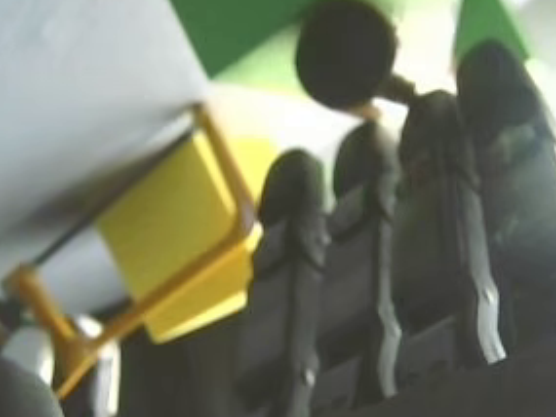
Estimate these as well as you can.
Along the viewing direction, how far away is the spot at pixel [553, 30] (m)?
0.611 m

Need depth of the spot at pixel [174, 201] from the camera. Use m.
0.470 m

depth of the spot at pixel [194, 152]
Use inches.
18.1 in

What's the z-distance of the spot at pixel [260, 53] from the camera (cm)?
17.7 cm

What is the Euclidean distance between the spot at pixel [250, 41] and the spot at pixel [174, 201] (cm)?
30.5 cm

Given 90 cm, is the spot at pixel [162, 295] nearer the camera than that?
yes

